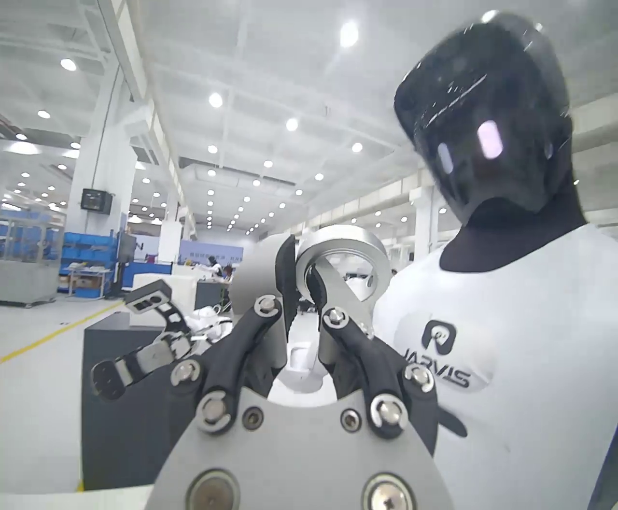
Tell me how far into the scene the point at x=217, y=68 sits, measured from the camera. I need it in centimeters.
461.6

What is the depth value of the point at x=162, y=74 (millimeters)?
4816

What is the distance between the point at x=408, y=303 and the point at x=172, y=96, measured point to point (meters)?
7.189

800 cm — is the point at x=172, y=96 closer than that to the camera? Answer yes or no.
Yes.

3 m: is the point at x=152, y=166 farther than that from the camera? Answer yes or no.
Yes.

